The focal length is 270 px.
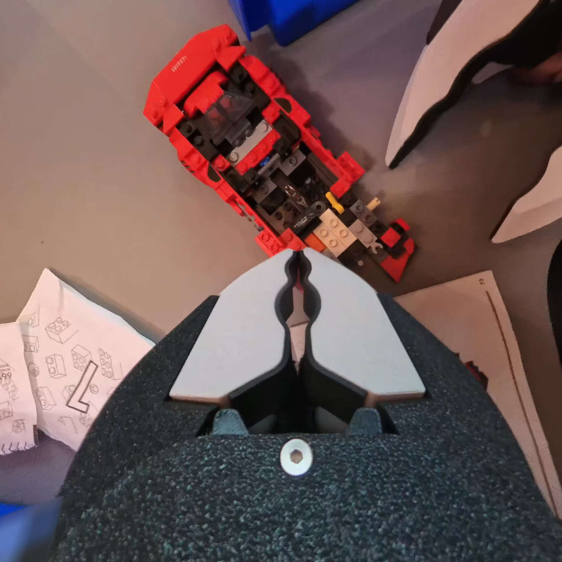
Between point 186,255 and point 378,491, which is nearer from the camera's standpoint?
point 378,491

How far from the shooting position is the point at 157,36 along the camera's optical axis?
6.91 inches

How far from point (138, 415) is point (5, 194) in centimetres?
22.9

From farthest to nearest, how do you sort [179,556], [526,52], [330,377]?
[526,52], [330,377], [179,556]

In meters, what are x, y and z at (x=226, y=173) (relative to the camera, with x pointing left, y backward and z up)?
(0.031, -0.155, 0.062)

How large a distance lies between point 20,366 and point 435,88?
0.983 feet

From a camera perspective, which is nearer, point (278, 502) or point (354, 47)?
point (278, 502)

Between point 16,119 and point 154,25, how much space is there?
0.381 feet

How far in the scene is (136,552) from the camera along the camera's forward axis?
0.04 metres

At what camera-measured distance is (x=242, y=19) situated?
0.13 metres

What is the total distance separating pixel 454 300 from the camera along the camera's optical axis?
0.516 ft

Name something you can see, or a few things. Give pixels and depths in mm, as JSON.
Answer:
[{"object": "smooth grey tabletop", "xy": [62, 122], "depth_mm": 189}, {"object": "crumpled white paper bag", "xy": [59, 358], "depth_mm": 196}]

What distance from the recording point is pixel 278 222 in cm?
15.9

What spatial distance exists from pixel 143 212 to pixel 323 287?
14.6 centimetres

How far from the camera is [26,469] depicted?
21.1 cm

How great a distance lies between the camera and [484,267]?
0.15m

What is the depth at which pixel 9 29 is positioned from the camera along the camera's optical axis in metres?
0.19

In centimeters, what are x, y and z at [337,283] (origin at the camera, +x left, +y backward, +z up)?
(-2.2, -9.9, -0.1)
